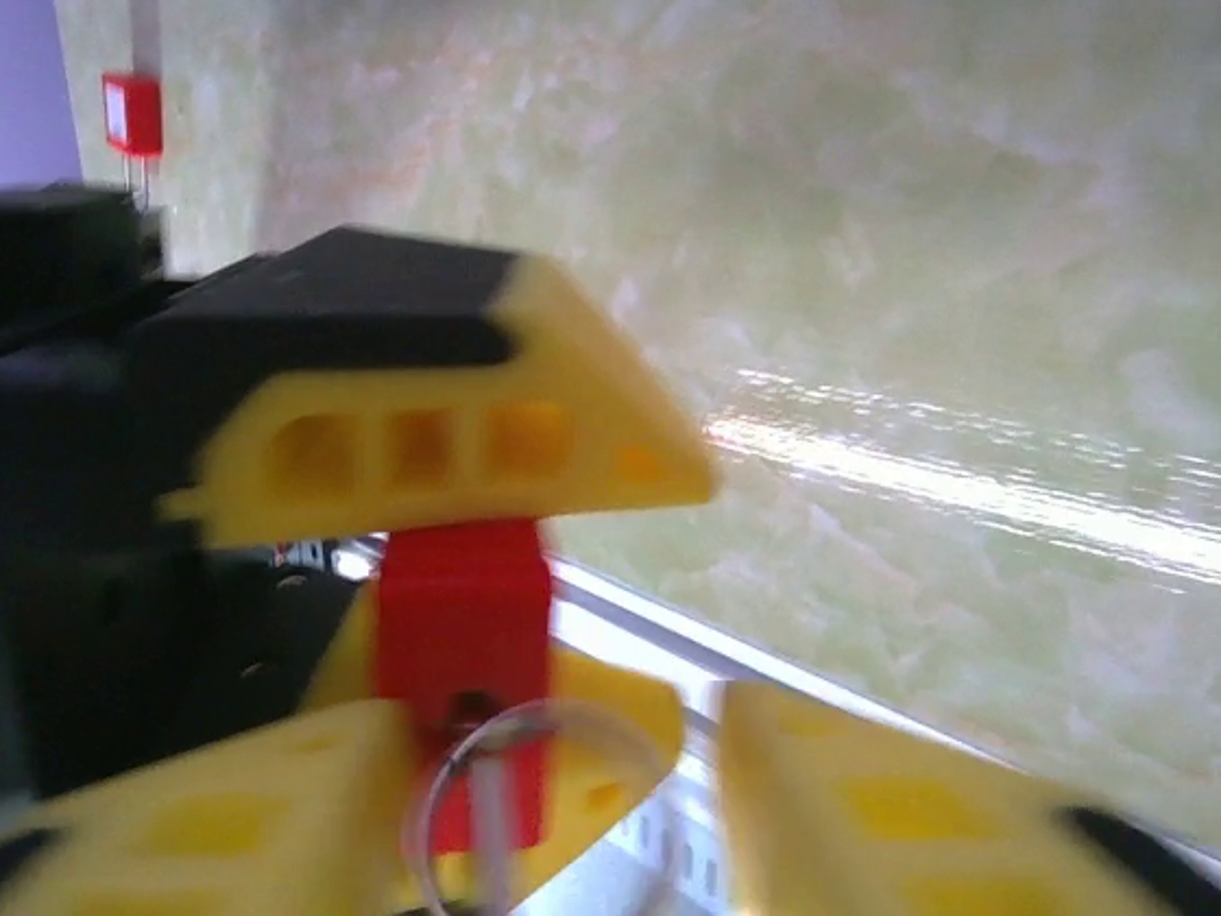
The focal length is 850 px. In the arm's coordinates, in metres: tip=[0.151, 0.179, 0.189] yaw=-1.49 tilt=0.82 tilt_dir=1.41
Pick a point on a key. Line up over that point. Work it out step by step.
Key: pixel (487, 740)
Where the gripper would land: (561, 723)
Offset right in the picture ≈ -0.007 m
Offset up in the picture ≈ -0.002 m
Picture right, in the arm's axes = (cos(yaw), sin(yaw)) = (cos(-1.49), sin(-1.49)) = (0.081, -0.997)
Picture up, in the arm's axes = (-sin(yaw), cos(yaw)) = (0.997, 0.081)
Move = offset right * picture right + offset up * picture up = -0.007 * (0.081, -0.997) + (-0.002) * (0.997, 0.081) = (-0.003, 0.007) m
Target = tip + move = (0.151, 0.179) + (-0.003, 0.007) = (0.148, 0.186) m
Distance to move = sqrt((-0.003)^2 + 0.007^2) = 0.008 m
Lined up before moving (within 0.02 m)? 0.008 < 0.02, so yes
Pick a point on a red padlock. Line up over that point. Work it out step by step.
Red padlock: pixel (463, 611)
Where the gripper would land: (561, 723)
Offset right in the picture ≈ -0.007 m
Offset up in the picture ≈ 0.015 m
Picture right, in the arm's axes = (cos(yaw), sin(yaw)) = (cos(-1.49), sin(-1.49)) = (0.081, -0.997)
Picture up, in the arm's axes = (-sin(yaw), cos(yaw)) = (0.997, 0.081)
Move = offset right * picture right + offset up * picture up = -0.007 * (0.081, -0.997) + 0.015 * (0.997, 0.081) = (0.014, 0.008) m
Target = tip + move = (0.151, 0.179) + (0.014, 0.008) = (0.165, 0.187) m
Distance to move = sqrt(0.014^2 + 0.008^2) = 0.016 m
Lined up before moving (within 0.02 m)? 0.016 < 0.02, so yes
